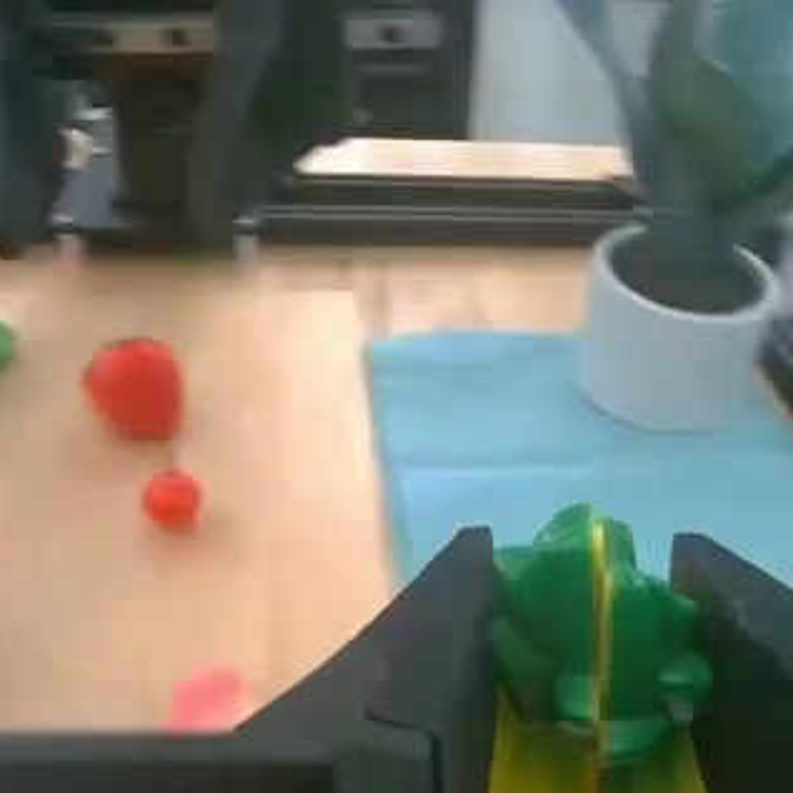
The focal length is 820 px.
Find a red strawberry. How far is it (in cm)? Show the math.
Pixel: (133, 373)
Edges: (132, 338), (132, 436)
Size in the image = 436 − 338 = 98 px
Actual size ≈ 4.6 cm
Depth = focal length × actual size ÷ size in the image = 820 × 4.6 ÷ 98 = 38.5 cm
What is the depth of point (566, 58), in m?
3.346
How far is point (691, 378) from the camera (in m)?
0.418
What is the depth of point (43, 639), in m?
0.310
